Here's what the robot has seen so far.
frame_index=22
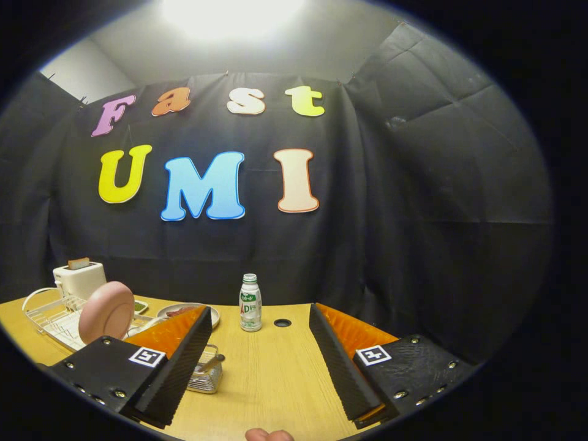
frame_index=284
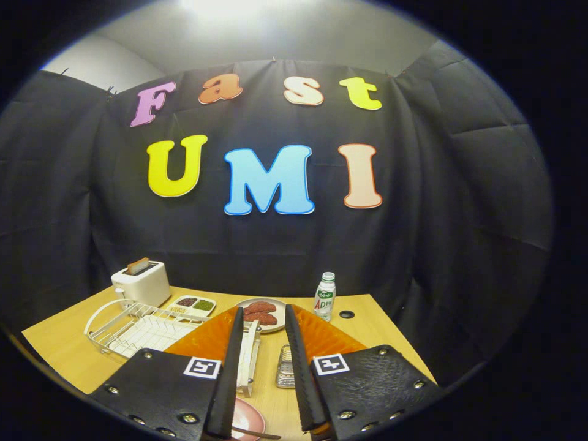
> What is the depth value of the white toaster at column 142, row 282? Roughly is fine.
It's roughly 465 mm from the lens.
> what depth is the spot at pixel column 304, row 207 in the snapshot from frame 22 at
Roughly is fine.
Looks like 783 mm.
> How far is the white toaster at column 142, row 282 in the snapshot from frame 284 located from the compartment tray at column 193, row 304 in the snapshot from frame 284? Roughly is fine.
Looks like 210 mm.
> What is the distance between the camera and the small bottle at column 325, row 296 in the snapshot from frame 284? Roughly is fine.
It's about 529 mm away.
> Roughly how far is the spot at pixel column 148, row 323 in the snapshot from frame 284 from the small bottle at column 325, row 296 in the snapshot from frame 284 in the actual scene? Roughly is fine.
Best guess: 549 mm.
